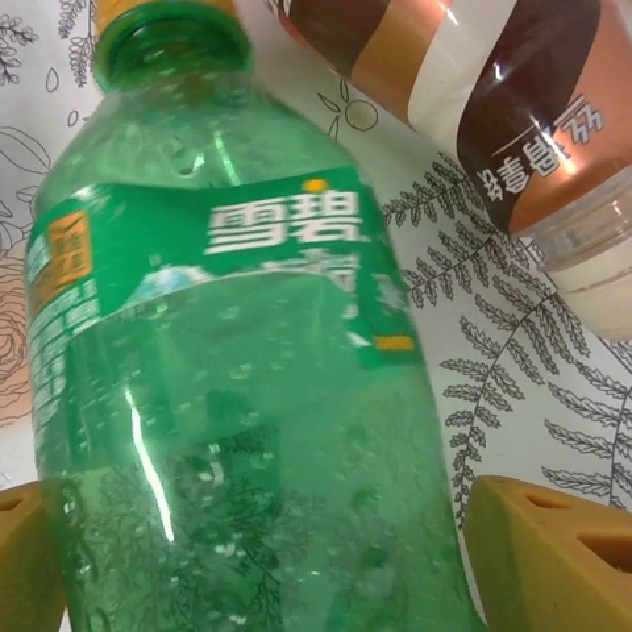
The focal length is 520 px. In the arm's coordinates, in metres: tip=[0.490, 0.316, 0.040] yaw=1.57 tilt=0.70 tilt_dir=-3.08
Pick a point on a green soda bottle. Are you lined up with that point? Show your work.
Green soda bottle: at (228, 394)
Where the gripper would land if it went straight down: (273, 504)
Gap right in the picture: about -0.003 m
Gap up in the picture: about 0.017 m
Picture right, in the arm's axes = (cos(yaw), sin(yaw)) = (cos(1.57), sin(1.57)) = (0.001, 1.000)
Picture up, in the arm's axes = (-sin(yaw), cos(yaw)) = (-1.000, 0.001)
Move = gap right * picture right + gap up * picture up = -0.003 * (0.001, 1.000) + 0.017 * (-1.000, 0.001) = (-0.017, -0.003) m
Goal = tip + move = (0.490, 0.316) + (-0.017, -0.003) = (0.473, 0.313) m
Length of the move = sqrt((-0.017)^2 + (-0.003)^2) = 0.017 m
Lined up (within 0.02 m)? 0.017 < 0.02, so yes
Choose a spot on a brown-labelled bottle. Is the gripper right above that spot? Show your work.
Brown-labelled bottle: at (504, 117)
Where the gripper would land if it went straight down: (273, 504)
Gap right in the picture: about 0.042 m
Gap up in the picture: about 0.065 m
Picture right, in the arm's axes = (cos(yaw), sin(yaw)) = (cos(1.57), sin(1.57)) = (0.001, 1.000)
Picture up, in the arm's axes = (-sin(yaw), cos(yaw)) = (-1.000, 0.001)
Move = gap right * picture right + gap up * picture up = 0.042 * (0.001, 1.000) + 0.065 * (-1.000, 0.001) = (-0.065, 0.042) m
Goal = tip + move = (0.490, 0.316) + (-0.065, 0.042) = (0.425, 0.358) m
Length of the move = sqrt((-0.065)^2 + 0.042^2) = 0.077 m
Lined up (within 0.02 m)? 0.077 >= 0.02, so no
